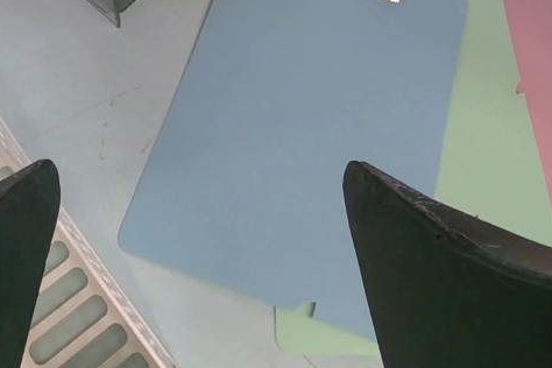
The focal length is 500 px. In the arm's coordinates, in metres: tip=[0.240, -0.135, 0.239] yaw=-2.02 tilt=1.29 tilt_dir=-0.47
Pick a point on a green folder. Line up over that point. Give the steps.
Green folder: pixel (489, 179)
Going straight down, the gripper lands at: (182, 263)
Offset right in the image ~ 0.244 m
Offset up in the image ~ 0.062 m
Image right, in the arm's axes = (cos(yaw), sin(yaw)) = (cos(-2.02), sin(-2.02)) = (-0.434, -0.901)
Image up, in the arm's axes = (-sin(yaw), cos(yaw)) = (0.901, -0.434)
Move = offset right * image right + offset up * image up = 0.244 * (-0.434, -0.901) + 0.062 * (0.901, -0.434) = (-0.050, -0.247) m
Target = tip + move = (0.240, -0.135) + (-0.050, -0.247) = (0.190, -0.382) m
Length of the move = sqrt((-0.050)**2 + (-0.247)**2) = 0.252 m
Lined up already (within 0.02 m)? 0.252 >= 0.02, so no
